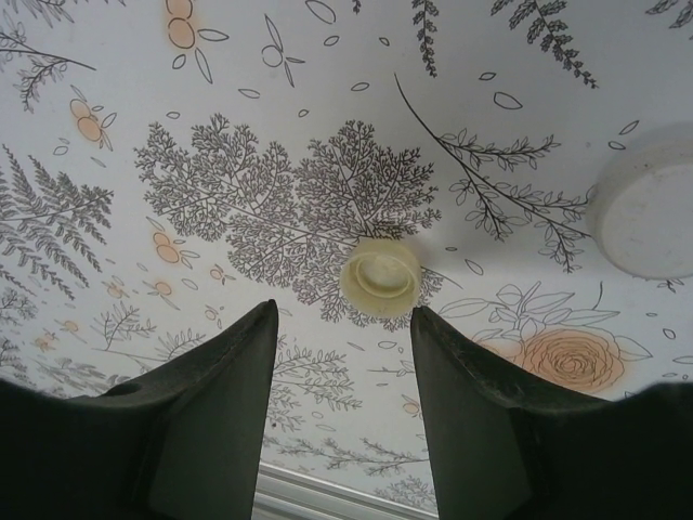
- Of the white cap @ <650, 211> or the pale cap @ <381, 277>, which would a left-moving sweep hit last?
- the pale cap
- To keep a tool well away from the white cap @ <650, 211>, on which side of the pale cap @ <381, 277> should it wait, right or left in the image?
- left
